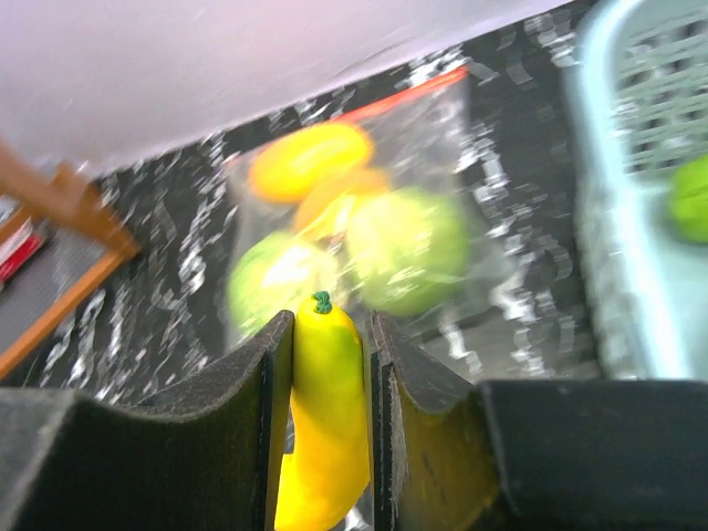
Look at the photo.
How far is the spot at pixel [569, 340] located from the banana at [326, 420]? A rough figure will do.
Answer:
25 cm.
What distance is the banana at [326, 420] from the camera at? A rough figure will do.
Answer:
14 cm.
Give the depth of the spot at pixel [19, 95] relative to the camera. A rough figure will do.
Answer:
46 cm.
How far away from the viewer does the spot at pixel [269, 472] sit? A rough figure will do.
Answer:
9 cm.
